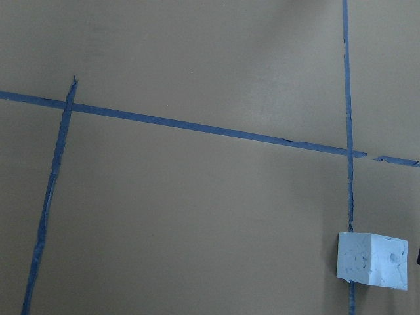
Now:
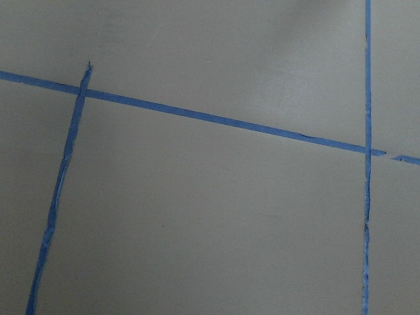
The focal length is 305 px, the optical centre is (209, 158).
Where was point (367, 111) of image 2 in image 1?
[348, 115]
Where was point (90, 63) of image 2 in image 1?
[75, 77]
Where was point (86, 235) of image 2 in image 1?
[77, 248]
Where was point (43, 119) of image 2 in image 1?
[30, 134]
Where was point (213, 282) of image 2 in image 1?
[204, 288]
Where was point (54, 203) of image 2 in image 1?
[43, 217]
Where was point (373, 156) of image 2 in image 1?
[354, 158]
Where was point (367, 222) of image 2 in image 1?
[351, 222]
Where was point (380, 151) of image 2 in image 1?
[361, 153]
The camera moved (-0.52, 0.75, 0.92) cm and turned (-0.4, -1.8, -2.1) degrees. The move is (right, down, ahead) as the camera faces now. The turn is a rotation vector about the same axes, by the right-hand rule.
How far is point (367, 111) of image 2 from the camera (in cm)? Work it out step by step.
In image 1: (348, 115)
Lens distortion: small
Corrected for the turn = (348, 115) rotated by (0.4, 1.8, 2.1) degrees = (361, 118)
Parallax in y = 118 − 111 = 7 px, too small to triangulate
Depth by eye ≈ 46.0 cm
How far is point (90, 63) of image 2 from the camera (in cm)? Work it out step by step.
In image 1: (75, 77)
Lens distortion: small
Corrected for the turn = (75, 77) rotated by (0.4, 1.8, 2.1) degrees = (89, 71)
Parallax in y = 71 − 63 = 8 px, too small to triangulate
Depth by eye ≈ 37.7 cm
